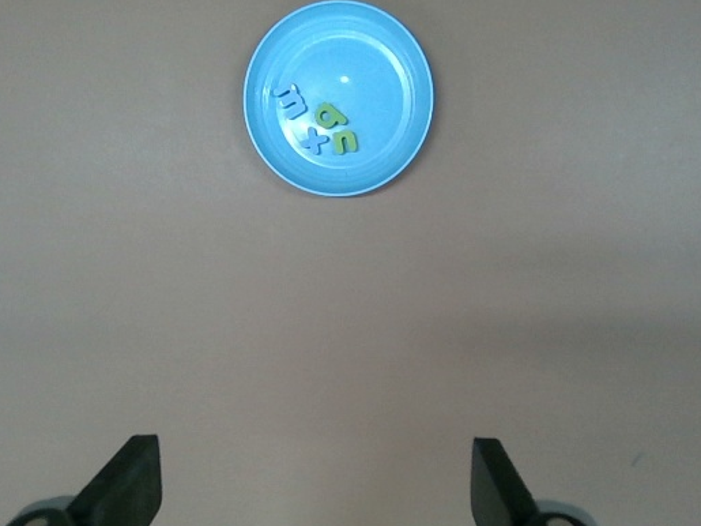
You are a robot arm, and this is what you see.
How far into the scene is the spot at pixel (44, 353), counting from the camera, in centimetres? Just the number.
63.2
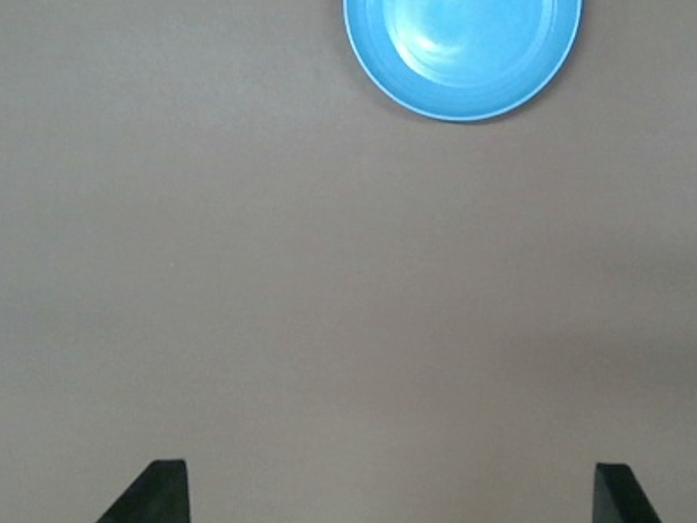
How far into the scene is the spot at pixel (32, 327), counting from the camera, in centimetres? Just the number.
70.5
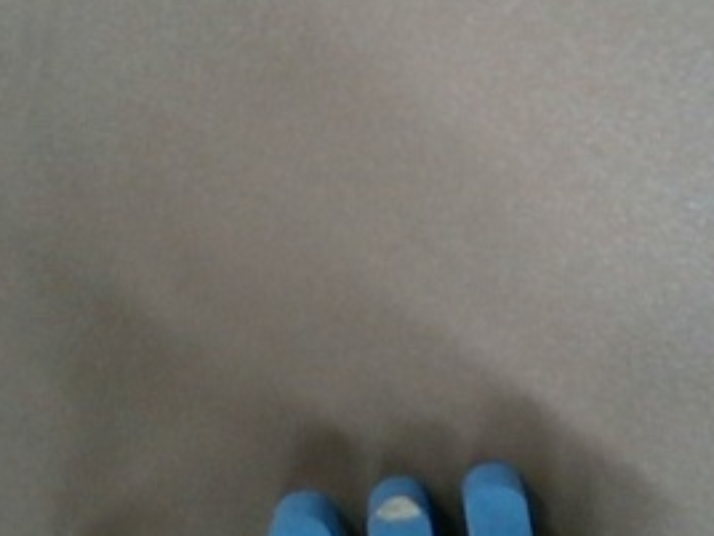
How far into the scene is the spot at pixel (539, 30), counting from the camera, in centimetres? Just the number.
13.1
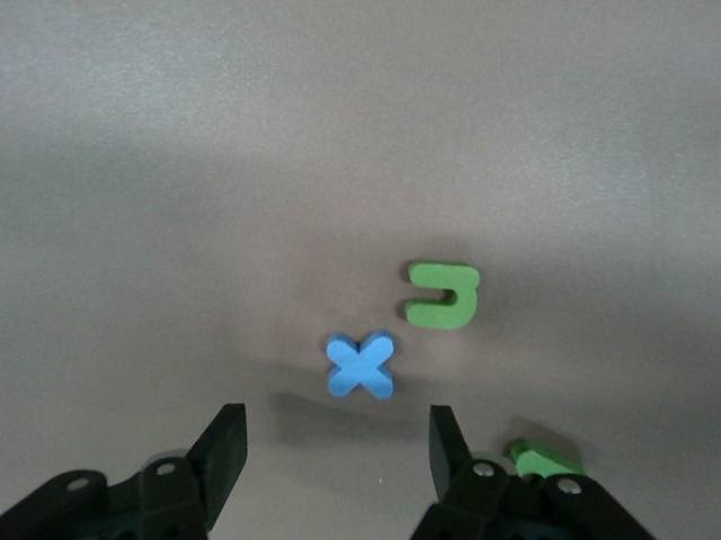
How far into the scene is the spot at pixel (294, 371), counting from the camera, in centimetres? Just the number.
16.5
